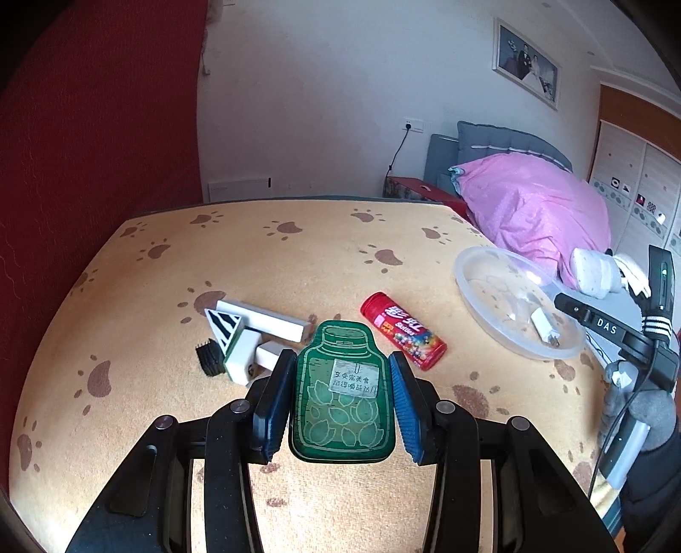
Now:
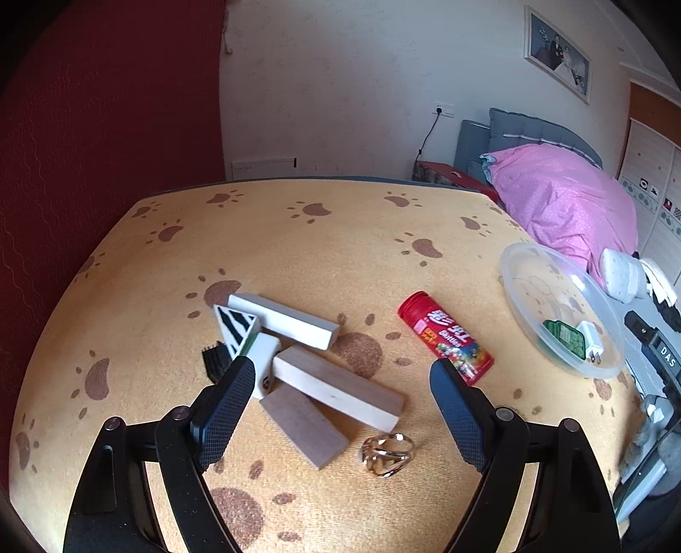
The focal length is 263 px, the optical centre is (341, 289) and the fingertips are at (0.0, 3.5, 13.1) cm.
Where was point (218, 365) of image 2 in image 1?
[211, 358]
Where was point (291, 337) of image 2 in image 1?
[270, 333]
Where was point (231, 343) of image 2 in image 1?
[221, 338]
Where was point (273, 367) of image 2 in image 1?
[256, 356]
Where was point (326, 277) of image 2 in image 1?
[299, 285]
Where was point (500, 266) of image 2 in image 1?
[455, 267]
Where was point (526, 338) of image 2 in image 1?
[481, 329]
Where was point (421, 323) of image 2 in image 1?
[380, 318]
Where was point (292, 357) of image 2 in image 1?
[272, 348]
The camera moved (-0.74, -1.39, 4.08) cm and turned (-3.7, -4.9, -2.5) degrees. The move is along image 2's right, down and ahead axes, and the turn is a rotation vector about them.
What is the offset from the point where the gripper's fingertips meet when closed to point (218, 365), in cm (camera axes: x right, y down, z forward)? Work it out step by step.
Same point in image 1: (211, 358)
Lens distortion: significant, but it mostly cancels in the depth
Corrected for the turn = (211, 358) rotated by (3.7, 4.9, 2.5) degrees = (237, 333)
Shift in y = 333 − 365 = -32 px
Pixels from centre = 333 − 289 = 44 px
Depth = (focal length × move down − pixels from centre × move ahead) / shift = (263 × (-1.39) − 44 × 4.08) / (-32) = (-365.57 − 179.52) / (-32) = -545.09 / (-32) = 17.0 cm
Right of the camera ≈ -8.9 cm
Down from the camera ≈ 5.6 cm
Offset = (right, down, depth) − fingertips = (-8.9, 5.6, 17.0) − (0.0, 3.5, 13.1) = (-8.9, 2.1, 3.9) cm
Would the fingertips close on that exact spot? no
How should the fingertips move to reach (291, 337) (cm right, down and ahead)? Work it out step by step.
Same point in image 1: (270, 333)
Lens distortion: small
Corrected for the turn = (270, 333) rotated by (3.7, 4.9, 2.5) degrees = (293, 312)
Shift in y = 312 − 337 = -25 px
Pixels from centre = 312 − 289 = 23 px
Depth = (focal length × move down − pixels from centre × move ahead) / shift = (263 × (-1.39) − 23 × 4.08) / (-25) = (-365.57 − 93.84) / (-25) = -459.41 / (-25) = 18.4 cm
Right of the camera ≈ -3.6 cm
Down from the camera ≈ 3.5 cm
Offset = (right, down, depth) − fingertips = (-3.6, 3.5, 18.4) − (0.0, 3.5, 13.1) = (-3.6, 0.0, 5.3) cm
Would the fingertips close on that exact spot? no
